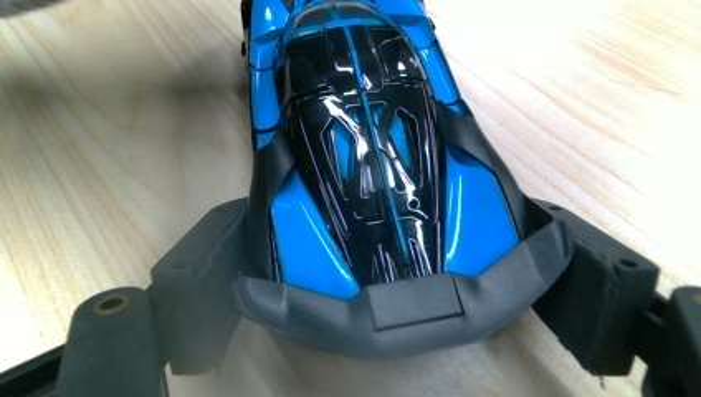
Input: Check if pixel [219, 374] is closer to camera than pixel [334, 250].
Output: No
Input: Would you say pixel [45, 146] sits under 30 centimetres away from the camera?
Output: Yes
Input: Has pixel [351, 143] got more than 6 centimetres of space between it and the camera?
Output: Yes
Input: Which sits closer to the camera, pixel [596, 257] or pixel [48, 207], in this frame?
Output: Pixel [596, 257]
